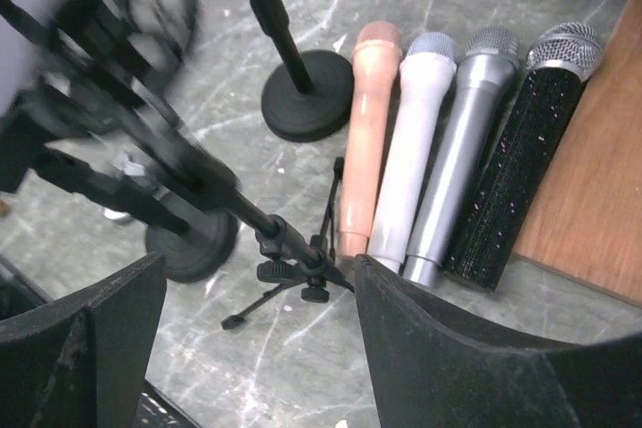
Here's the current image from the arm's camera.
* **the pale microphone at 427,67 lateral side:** Right.
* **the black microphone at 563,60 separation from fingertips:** 0.312 metres.
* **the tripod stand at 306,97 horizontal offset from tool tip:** 0.040 metres to the right.
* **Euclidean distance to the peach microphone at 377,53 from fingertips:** 0.296 metres.
